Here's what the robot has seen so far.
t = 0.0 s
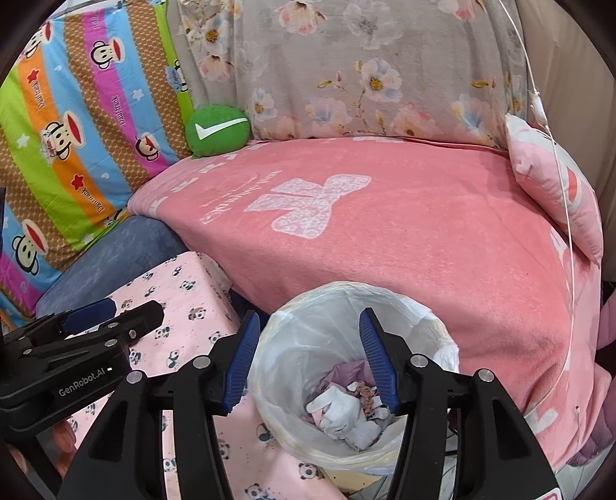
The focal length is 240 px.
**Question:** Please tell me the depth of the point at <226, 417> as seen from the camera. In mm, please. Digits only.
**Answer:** 227

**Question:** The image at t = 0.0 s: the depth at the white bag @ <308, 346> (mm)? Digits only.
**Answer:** 364

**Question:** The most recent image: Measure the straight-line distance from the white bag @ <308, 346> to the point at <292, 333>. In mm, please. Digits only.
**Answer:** 51

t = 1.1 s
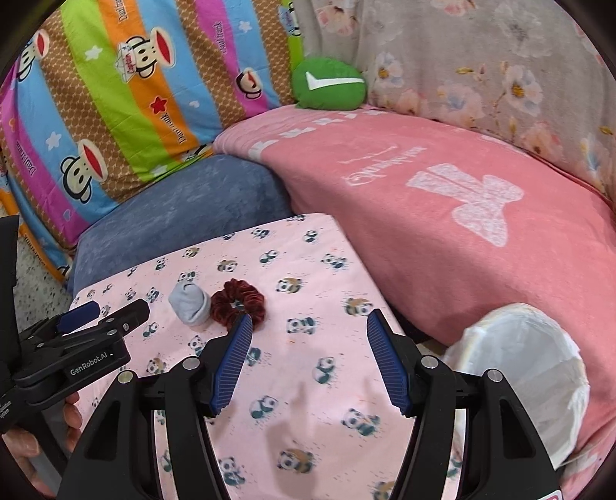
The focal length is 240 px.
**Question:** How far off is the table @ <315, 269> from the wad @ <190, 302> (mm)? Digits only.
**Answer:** 179

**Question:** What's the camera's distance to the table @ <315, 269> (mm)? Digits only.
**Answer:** 347

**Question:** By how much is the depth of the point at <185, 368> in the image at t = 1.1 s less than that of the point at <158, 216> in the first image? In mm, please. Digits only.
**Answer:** 637

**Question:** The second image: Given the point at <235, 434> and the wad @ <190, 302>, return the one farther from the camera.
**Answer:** wad @ <190, 302>

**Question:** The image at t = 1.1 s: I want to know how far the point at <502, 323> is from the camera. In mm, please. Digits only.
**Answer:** 232

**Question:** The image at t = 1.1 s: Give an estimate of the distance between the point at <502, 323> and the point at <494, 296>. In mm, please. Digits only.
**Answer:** 52

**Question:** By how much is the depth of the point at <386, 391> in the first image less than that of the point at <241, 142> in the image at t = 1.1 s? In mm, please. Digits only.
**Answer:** 671

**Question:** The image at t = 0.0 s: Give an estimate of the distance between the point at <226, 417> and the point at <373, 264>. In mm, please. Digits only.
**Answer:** 283

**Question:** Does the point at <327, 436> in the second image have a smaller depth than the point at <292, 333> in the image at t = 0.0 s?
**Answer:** yep

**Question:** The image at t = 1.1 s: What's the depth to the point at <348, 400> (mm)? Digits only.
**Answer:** 213

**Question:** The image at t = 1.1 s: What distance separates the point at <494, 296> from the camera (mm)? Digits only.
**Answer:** 270

